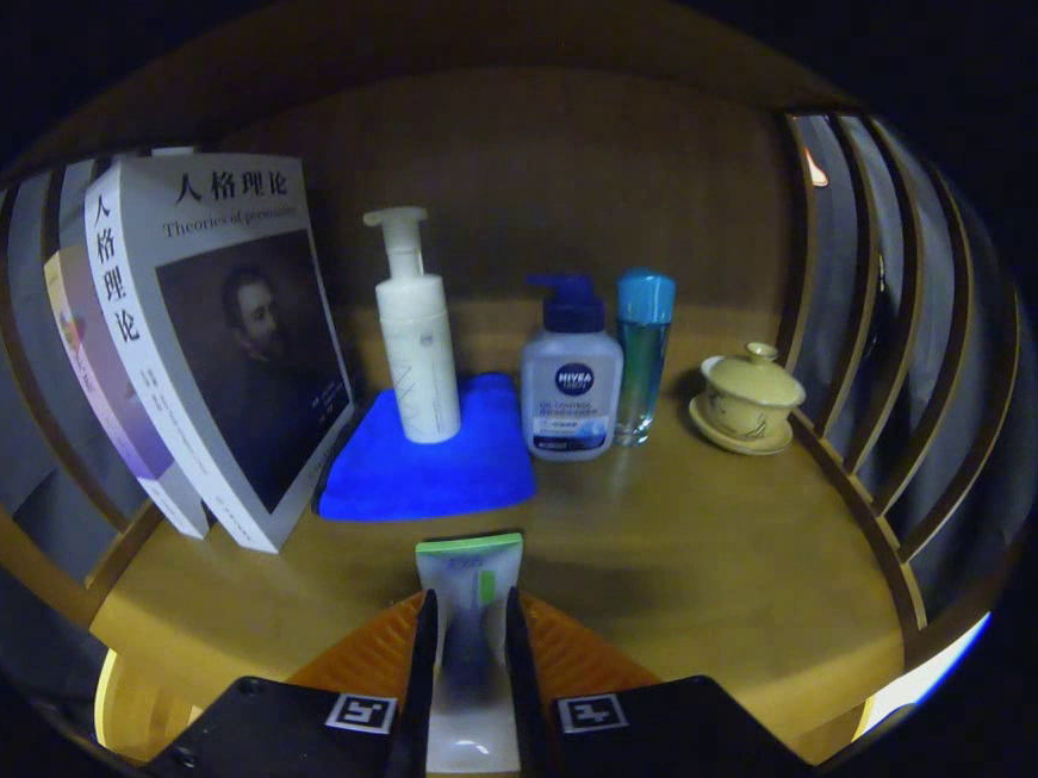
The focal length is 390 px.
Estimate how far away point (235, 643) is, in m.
0.157
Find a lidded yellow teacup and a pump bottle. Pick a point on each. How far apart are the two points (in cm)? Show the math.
Lidded yellow teacup: pixel (747, 398), depth ≈ 21.7 cm
Pump bottle: pixel (416, 327), depth ≈ 22.2 cm
Offset across the image ≈ 22.3 cm
Depth offset = 22.2 - 21.7 = 0.5 cm
Total distance = sqrt(offset across the image^2 + depth offset^2) = sqrt(22.3^2 + 0.5^2) = 22.3 cm
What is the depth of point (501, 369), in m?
0.349
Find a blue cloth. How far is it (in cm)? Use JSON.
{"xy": [434, 470], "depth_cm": 23.6}
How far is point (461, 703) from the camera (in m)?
0.127
